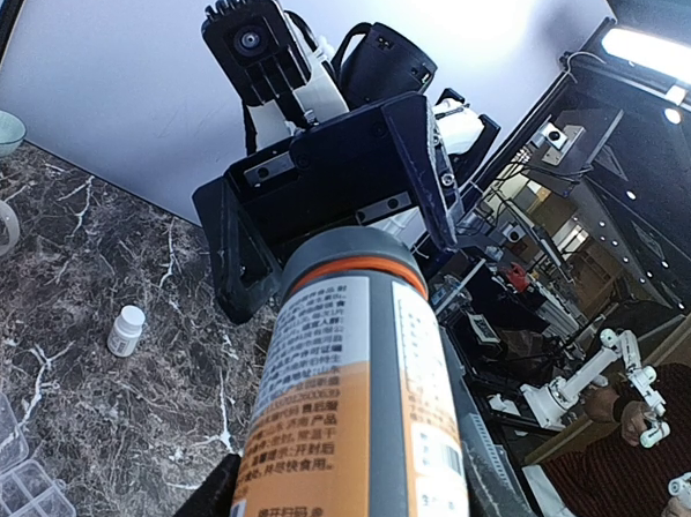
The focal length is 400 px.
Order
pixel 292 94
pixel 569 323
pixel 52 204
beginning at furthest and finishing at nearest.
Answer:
1. pixel 569 323
2. pixel 52 204
3. pixel 292 94

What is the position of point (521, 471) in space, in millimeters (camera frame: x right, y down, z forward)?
(400, 481, 748)

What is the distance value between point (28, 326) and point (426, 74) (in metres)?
0.458

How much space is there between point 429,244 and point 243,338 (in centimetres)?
52.1

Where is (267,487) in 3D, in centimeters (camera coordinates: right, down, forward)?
(-1.4, 4.1, 6.2)

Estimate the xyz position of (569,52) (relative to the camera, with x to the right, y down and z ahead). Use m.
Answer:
(0.490, -0.452, 0.693)

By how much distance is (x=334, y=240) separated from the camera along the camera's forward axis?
0.131 meters

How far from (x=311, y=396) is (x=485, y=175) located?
2.821ft

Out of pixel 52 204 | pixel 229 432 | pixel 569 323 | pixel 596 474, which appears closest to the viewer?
pixel 229 432

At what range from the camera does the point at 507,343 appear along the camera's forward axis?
3386mm

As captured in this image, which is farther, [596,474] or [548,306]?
[548,306]

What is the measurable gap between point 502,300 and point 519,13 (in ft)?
10.315

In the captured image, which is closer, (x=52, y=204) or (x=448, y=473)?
(x=448, y=473)

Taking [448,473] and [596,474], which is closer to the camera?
[448,473]

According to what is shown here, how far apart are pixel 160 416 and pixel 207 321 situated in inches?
7.22

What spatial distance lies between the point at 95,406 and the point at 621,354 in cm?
113.9

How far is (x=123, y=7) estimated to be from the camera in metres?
0.514

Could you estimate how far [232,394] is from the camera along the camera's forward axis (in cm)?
47.4

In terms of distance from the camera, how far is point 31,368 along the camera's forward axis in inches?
12.03

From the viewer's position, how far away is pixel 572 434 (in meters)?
0.976

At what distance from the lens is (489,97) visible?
74.1 cm

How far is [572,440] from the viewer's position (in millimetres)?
973

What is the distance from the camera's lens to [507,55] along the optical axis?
0.692m
